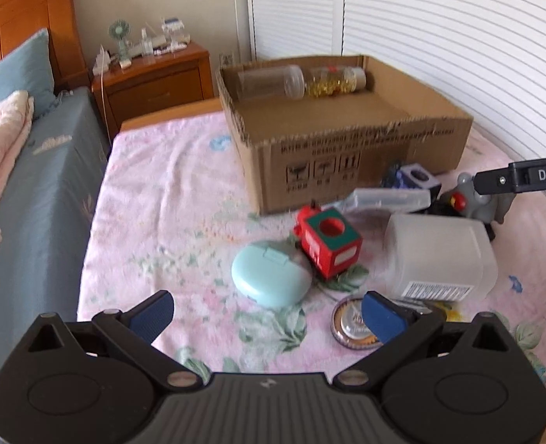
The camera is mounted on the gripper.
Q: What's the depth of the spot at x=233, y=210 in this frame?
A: Roughly 27.2 cm
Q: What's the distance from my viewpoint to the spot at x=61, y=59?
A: Roughly 81.4 cm
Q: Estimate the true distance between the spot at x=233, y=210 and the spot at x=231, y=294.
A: Roughly 8.8 cm
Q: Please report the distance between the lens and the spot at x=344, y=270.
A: Roughly 21.8 cm
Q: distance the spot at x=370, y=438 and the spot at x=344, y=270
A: Roughly 18.2 cm
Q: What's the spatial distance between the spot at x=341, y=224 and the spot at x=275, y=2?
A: Roughly 122.9 cm
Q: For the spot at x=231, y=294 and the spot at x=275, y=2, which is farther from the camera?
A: The spot at x=275, y=2
